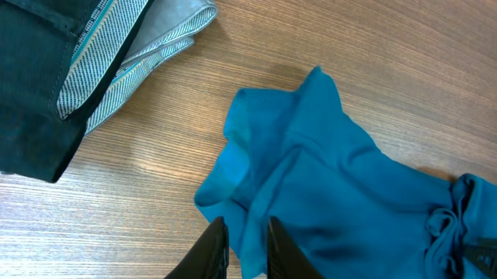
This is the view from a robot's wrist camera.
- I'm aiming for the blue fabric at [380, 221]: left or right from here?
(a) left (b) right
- (b) right
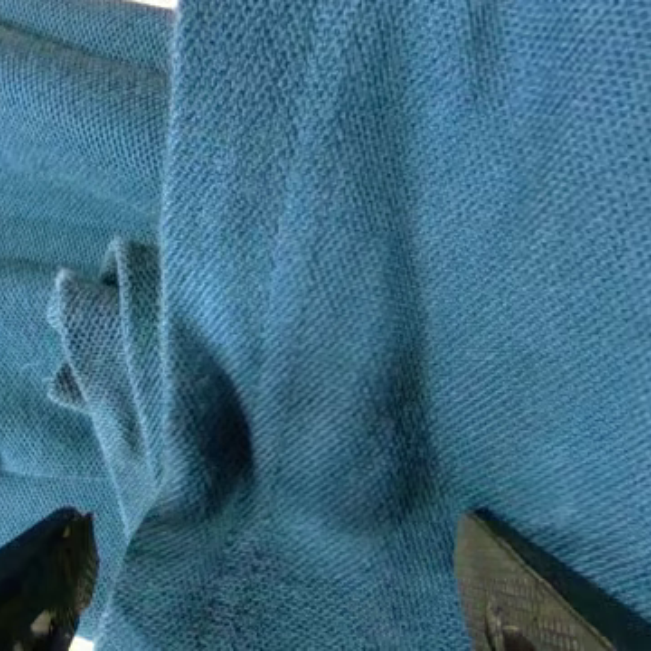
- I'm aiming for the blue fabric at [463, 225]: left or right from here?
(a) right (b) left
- (a) right
